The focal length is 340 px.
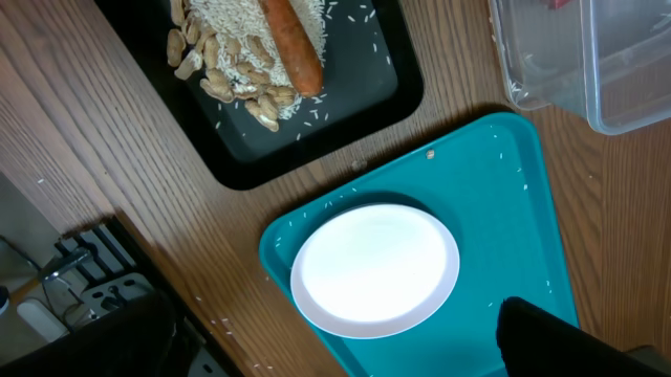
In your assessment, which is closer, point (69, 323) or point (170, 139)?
point (170, 139)

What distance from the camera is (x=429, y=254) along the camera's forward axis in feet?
1.257

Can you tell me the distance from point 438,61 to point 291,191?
7.09 inches

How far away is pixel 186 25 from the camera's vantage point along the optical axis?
0.252 m

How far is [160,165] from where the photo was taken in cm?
31.0

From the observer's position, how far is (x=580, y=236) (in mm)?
408

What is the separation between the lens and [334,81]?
0.963 ft

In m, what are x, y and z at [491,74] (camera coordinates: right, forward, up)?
(0.141, 0.309, 0.105)

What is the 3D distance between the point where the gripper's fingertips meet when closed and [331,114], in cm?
23.4

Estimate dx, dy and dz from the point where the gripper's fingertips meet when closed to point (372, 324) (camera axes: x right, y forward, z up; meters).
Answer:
(0.045, 0.321, -0.131)

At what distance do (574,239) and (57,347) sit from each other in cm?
48.7

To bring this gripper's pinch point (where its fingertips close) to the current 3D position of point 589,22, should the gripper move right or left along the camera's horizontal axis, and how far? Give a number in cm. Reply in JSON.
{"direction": "right", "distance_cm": 14.7}

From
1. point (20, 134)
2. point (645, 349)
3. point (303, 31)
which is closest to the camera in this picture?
point (303, 31)

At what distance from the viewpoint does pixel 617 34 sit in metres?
0.297

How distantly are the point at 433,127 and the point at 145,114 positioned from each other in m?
0.258

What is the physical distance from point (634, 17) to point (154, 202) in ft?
1.520

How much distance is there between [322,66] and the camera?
28.6 centimetres

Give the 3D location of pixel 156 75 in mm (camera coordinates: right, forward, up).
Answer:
(-134, 253, 85)

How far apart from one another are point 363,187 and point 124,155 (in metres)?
0.221

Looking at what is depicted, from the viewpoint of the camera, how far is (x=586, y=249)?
1.374ft

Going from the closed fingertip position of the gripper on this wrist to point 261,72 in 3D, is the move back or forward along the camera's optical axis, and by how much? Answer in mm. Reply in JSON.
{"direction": "forward", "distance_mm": 180}

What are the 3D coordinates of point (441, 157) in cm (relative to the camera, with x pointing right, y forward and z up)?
(10.4, 33.7, 3.2)

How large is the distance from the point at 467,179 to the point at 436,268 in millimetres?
110

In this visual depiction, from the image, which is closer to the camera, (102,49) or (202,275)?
(102,49)

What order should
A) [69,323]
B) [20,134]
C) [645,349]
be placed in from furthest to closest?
[645,349]
[69,323]
[20,134]

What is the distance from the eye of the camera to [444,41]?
0.291m

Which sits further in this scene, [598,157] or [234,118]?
[598,157]
